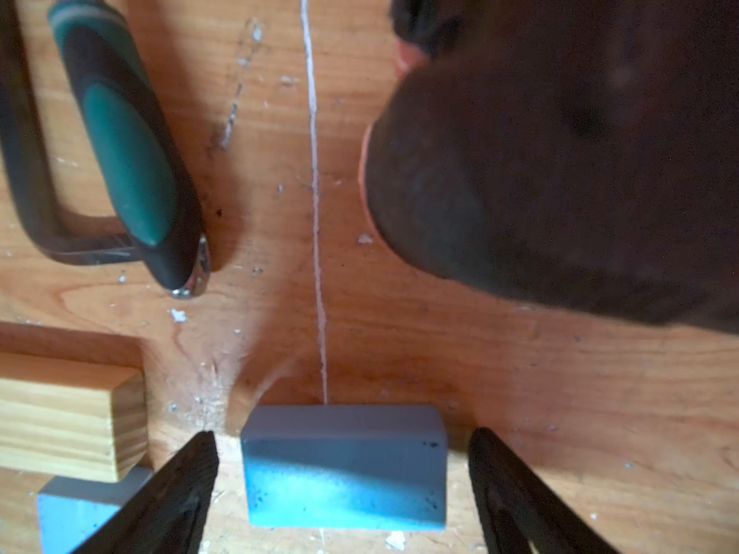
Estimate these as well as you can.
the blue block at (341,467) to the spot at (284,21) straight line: 11.3 cm.
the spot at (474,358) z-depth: 9.6 cm.
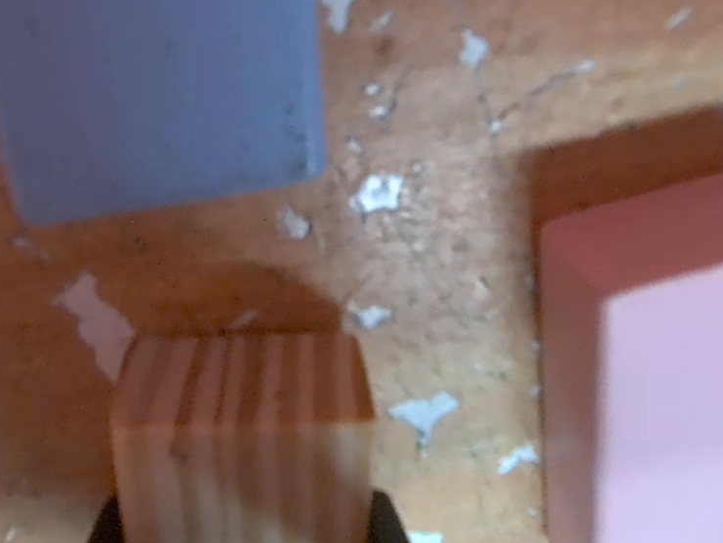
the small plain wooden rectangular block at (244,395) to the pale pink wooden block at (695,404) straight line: 5.3 cm.
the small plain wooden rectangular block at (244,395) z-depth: 7.6 cm.
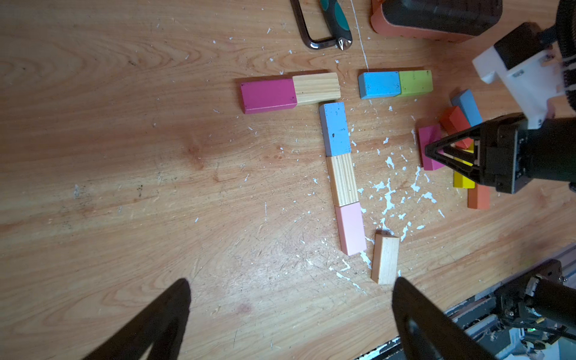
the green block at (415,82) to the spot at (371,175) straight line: 14.1 cm.
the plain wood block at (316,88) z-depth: 24.2 cm.
